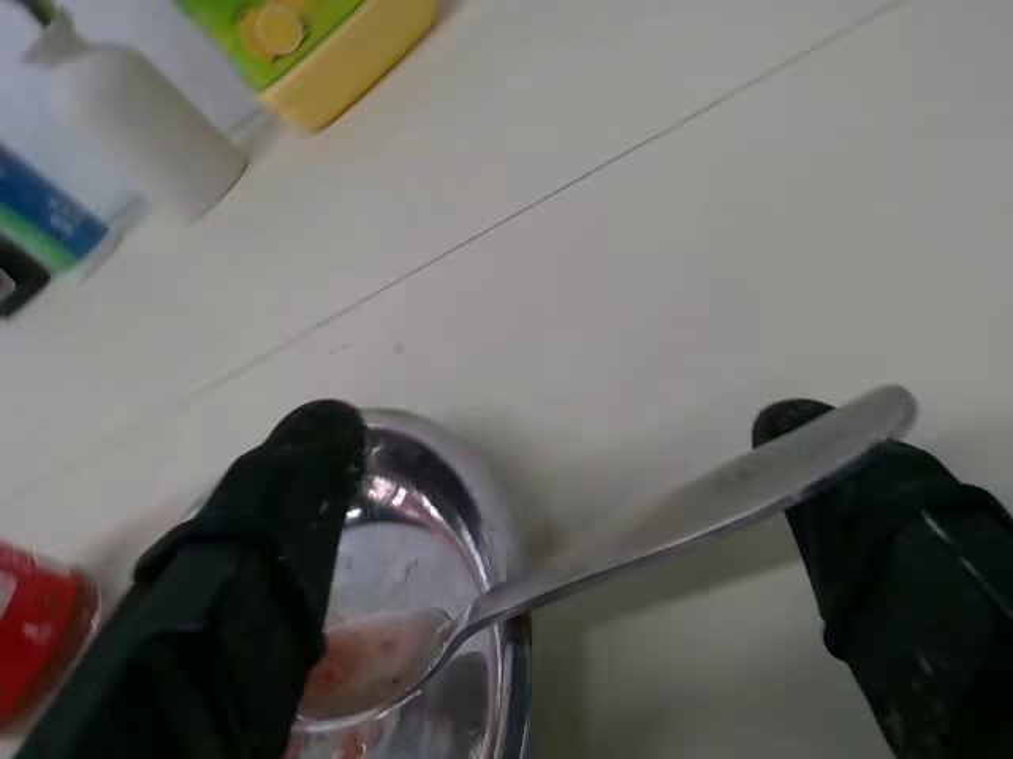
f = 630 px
The white vase — how wide is it in reality (mm)? Answer: approximately 67 mm
Find which of the spoon @ (377, 663) and the white vase lies farther from the camera. Answer: the white vase
Please estimate how far the white vase @ (114, 98) lies from the spoon @ (377, 663). [mm] Answer: approximately 443 mm
